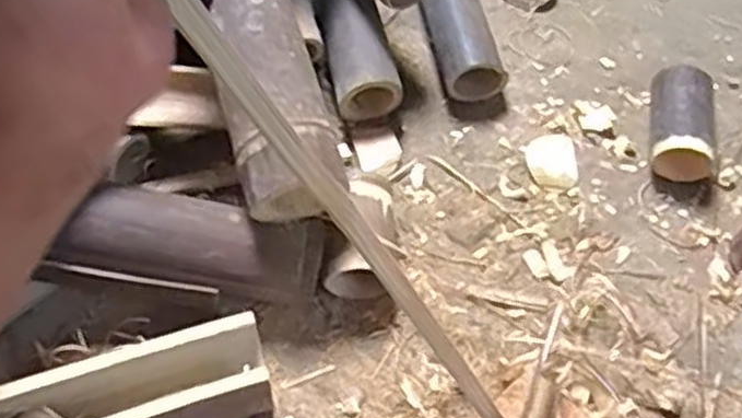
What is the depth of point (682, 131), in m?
0.766
